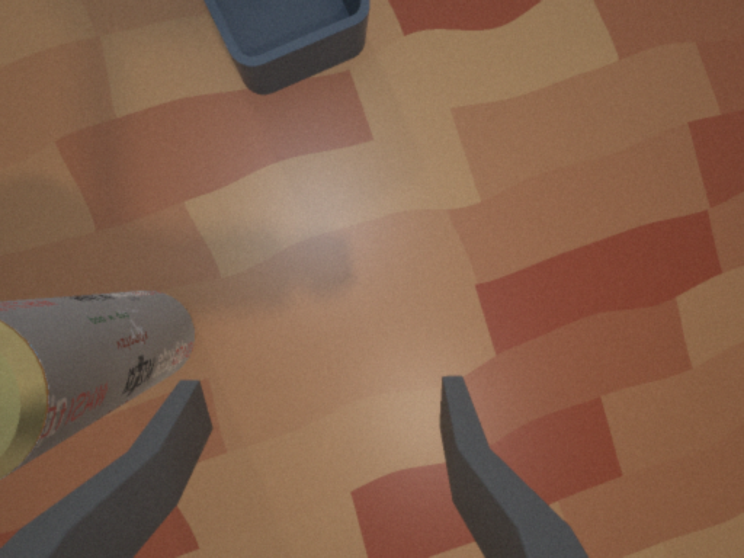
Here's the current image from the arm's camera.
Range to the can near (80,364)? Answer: about 5.3 inches
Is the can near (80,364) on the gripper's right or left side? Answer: left
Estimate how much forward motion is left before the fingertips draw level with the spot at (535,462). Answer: about 3.1 inches
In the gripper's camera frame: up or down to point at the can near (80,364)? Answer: up
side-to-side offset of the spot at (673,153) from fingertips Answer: right: 8.5 inches
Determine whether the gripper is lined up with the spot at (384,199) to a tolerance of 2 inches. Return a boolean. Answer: true
